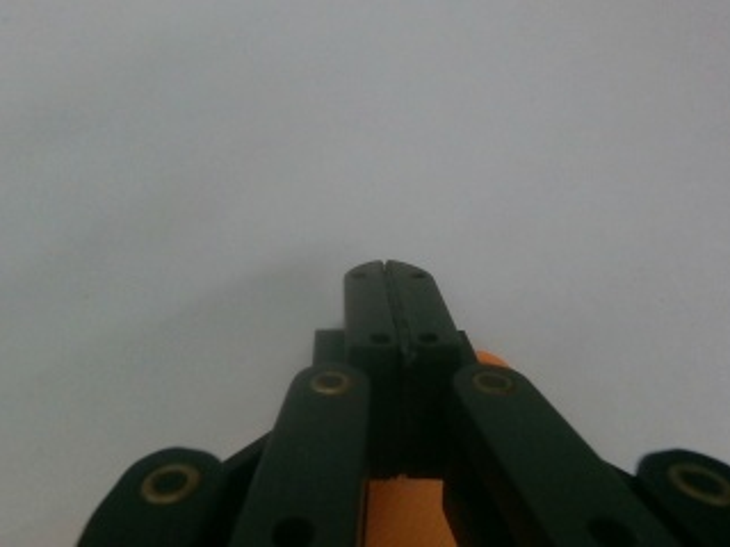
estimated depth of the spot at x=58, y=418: 3.9 inches
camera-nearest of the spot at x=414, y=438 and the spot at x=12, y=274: the spot at x=414, y=438
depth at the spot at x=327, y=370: 2.8 inches
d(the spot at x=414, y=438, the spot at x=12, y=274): 3.8 inches
